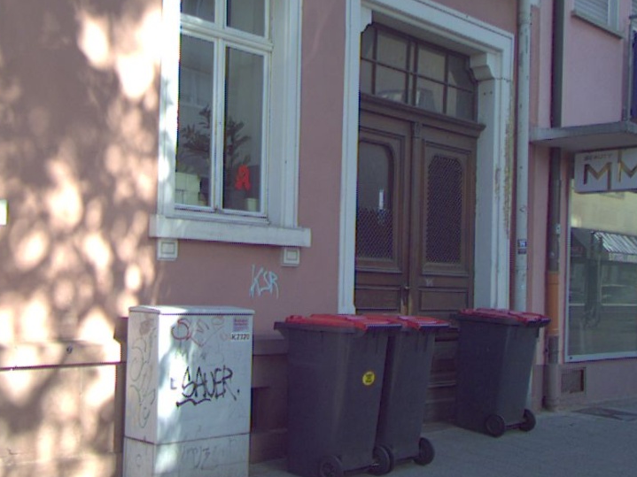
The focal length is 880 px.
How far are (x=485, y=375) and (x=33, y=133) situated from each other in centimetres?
466

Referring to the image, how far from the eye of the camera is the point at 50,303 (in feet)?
16.4

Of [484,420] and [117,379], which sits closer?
[117,379]

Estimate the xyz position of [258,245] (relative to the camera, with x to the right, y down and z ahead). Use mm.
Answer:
(-439, 47, 6309)

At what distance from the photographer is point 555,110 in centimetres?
959

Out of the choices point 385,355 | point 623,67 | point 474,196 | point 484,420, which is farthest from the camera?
point 623,67

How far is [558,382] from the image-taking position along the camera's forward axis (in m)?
9.40

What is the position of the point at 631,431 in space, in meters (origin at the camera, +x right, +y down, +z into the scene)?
(2.78, 1.69, 8.38)

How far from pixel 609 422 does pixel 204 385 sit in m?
4.90

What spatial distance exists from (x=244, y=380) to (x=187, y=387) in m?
0.50

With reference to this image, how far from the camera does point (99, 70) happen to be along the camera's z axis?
210 inches

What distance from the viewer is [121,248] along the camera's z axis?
212 inches

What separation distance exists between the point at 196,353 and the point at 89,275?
2.61 feet

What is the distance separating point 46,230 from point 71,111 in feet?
2.34

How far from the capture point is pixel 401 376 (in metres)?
6.17

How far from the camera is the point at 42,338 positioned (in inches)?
193

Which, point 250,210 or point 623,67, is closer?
point 250,210

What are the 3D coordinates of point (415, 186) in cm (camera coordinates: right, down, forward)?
(85, -45, 812)

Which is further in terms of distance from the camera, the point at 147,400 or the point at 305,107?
the point at 305,107

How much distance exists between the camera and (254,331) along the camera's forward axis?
5667mm

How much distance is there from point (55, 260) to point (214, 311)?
3.38 feet

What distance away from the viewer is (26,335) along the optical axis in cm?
484

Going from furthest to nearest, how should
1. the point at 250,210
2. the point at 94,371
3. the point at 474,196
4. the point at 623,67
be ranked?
the point at 623,67
the point at 474,196
the point at 250,210
the point at 94,371
